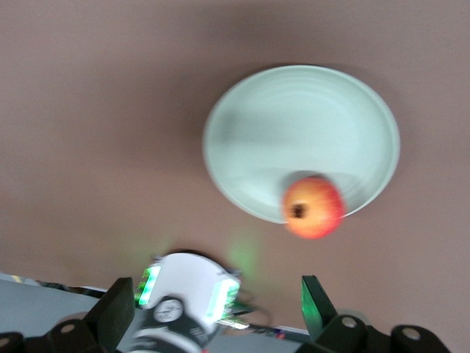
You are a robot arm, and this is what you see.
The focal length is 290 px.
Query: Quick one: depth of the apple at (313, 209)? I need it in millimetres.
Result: around 325 millimetres
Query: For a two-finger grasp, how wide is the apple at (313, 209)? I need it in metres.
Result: around 0.069 metres
